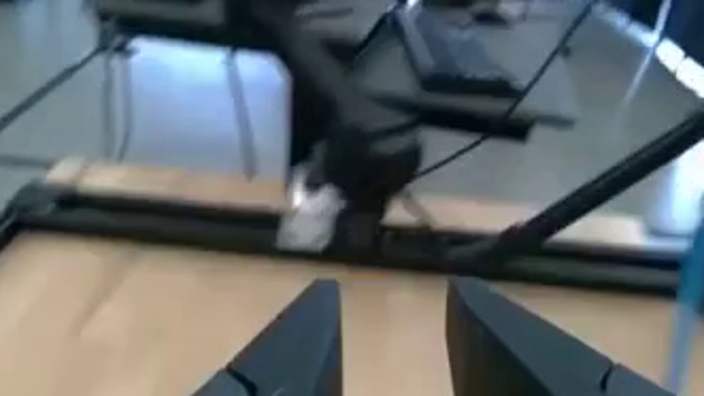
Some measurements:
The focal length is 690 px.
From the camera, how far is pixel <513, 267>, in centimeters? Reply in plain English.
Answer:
The range from the camera to pixel <513, 267> is 73.1 centimeters.
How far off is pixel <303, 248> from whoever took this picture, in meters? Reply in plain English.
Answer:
Pixel <303, 248> is at a depth of 0.723 meters.
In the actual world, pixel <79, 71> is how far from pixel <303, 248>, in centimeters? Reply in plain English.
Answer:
Pixel <79, 71> and pixel <303, 248> are 341.2 centimeters apart.
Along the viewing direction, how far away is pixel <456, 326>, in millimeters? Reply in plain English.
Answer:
The camera is separated from pixel <456, 326> by 100 millimeters.
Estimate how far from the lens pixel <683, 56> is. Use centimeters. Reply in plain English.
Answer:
The camera sees pixel <683, 56> at a depth of 459.5 centimeters.
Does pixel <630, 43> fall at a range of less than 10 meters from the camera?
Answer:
yes
